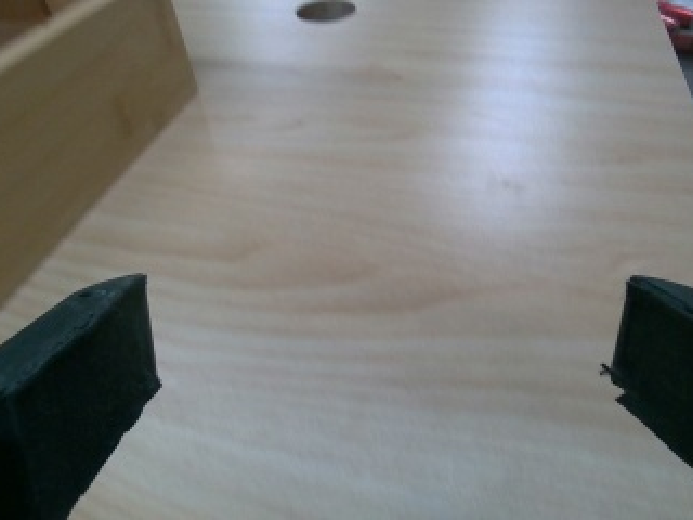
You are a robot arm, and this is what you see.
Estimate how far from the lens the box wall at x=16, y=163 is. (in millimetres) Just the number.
190
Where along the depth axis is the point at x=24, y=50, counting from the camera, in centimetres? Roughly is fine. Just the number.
19
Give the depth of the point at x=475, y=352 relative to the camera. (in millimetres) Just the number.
171
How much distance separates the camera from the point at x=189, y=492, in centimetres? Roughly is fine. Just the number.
14
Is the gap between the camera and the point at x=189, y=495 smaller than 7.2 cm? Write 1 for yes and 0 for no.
0
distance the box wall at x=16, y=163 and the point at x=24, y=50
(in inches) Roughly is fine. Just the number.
2
